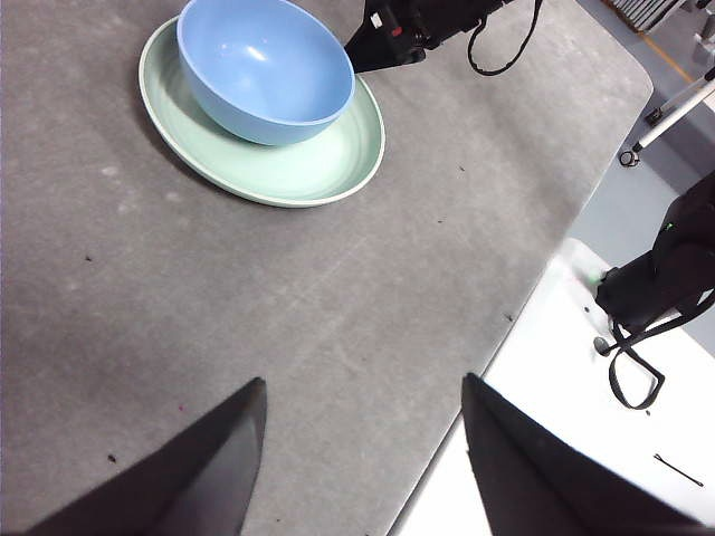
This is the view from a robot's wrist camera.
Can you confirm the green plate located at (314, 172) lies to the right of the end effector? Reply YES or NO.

NO

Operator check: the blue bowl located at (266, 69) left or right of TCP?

left

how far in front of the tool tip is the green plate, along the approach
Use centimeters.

32.1

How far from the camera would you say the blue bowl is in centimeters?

44.8

